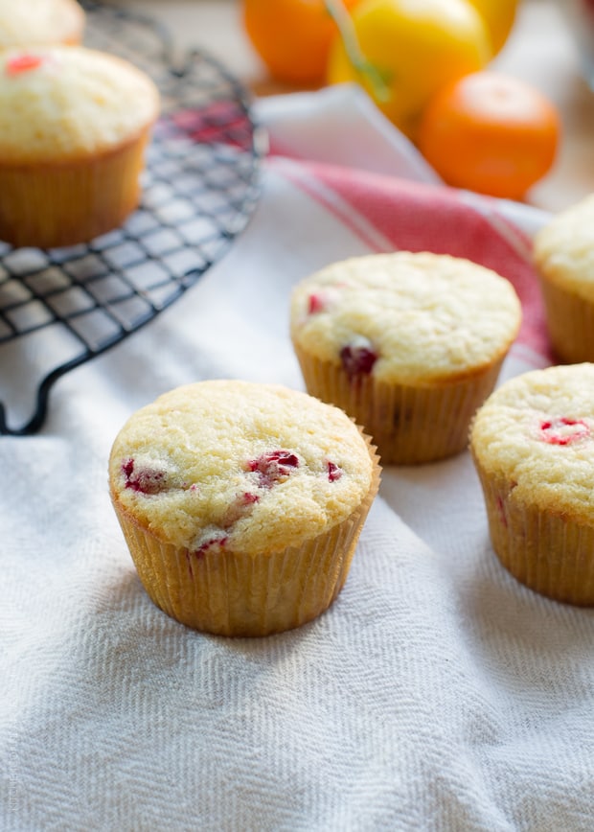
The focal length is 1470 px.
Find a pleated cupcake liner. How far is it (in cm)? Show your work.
Pixel: (248, 576)
Endpoints: (145, 588), (350, 563)
Span in the image = √((350 − 145)² + (588 − 563)²) = 207 px
True span ≈ 5.5 cm
Distance = focal length × true span ÷ span in the image = 1470 × 5.5 ÷ 207 = 39.1 cm
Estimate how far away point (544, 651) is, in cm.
40.7
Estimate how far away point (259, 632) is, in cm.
40.1
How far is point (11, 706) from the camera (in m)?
0.38
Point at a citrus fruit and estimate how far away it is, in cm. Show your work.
Pixel: (491, 134)
Endpoints: (421, 125), (558, 144)
Span in the image = √((558 − 421)² + (144 − 125)²) = 138 px
True span ≈ 5.5 cm
Distance = focal length × true span ÷ span in the image = 1470 × 5.5 ÷ 138 = 58.6 cm
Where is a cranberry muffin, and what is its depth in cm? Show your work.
Pixel: (241, 503)
Endpoints: (111, 451), (354, 547)
Span in the image = √((354 − 111)² + (547 − 451)²) = 261 px
True span ≈ 6.9 cm
Distance = focal length × true span ÷ span in the image = 1470 × 6.9 ÷ 261 = 38.9 cm
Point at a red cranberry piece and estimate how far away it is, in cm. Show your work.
Pixel: (273, 467)
Endpoints: (248, 470), (298, 458)
Span in the image = √((298 − 248)² + (470 − 458)²) = 51 px
True span ≈ 1.4 cm
Distance = focal length × true span ÷ span in the image = 1470 × 1.4 ÷ 51 = 40.4 cm
